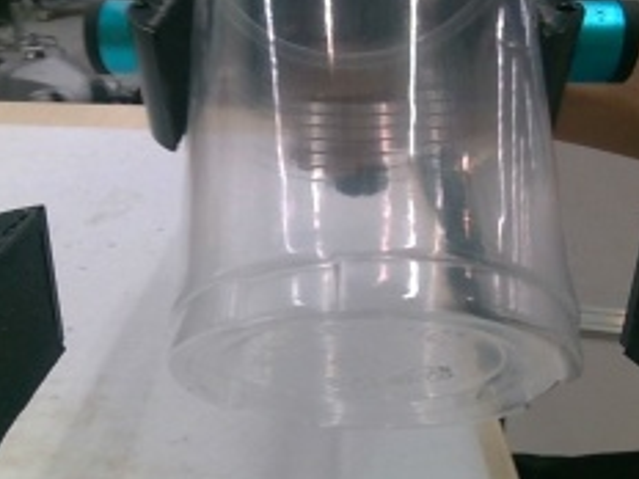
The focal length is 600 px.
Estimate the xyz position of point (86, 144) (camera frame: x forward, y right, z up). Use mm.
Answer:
(499, -199, 81)

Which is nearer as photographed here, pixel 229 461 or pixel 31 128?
pixel 229 461

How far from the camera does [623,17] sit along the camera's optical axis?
13.6 centimetres

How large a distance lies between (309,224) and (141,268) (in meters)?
0.278

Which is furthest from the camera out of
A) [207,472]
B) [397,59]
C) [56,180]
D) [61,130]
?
[61,130]

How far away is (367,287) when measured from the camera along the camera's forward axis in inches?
3.52

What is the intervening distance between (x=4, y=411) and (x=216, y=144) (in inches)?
2.03

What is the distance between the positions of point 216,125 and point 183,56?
20 millimetres

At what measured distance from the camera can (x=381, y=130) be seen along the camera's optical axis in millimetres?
82

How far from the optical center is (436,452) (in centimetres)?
25.0

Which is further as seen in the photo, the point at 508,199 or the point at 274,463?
the point at 274,463

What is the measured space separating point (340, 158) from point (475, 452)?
19.7 cm

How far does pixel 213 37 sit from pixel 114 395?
204 mm

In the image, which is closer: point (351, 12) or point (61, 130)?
point (351, 12)

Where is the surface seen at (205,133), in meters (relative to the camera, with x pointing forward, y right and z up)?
(0.103, -0.020, 0.019)

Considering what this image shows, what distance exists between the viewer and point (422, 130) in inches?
3.17

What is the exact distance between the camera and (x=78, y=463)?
0.760 ft

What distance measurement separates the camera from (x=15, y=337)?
0.261 ft

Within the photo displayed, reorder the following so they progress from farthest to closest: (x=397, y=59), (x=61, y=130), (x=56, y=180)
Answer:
1. (x=61, y=130)
2. (x=56, y=180)
3. (x=397, y=59)

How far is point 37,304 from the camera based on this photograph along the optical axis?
8.6cm

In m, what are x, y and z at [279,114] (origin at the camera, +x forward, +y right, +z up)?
(0.096, -0.007, 0.020)

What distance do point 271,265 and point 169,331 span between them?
8.91 inches

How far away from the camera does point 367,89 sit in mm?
84
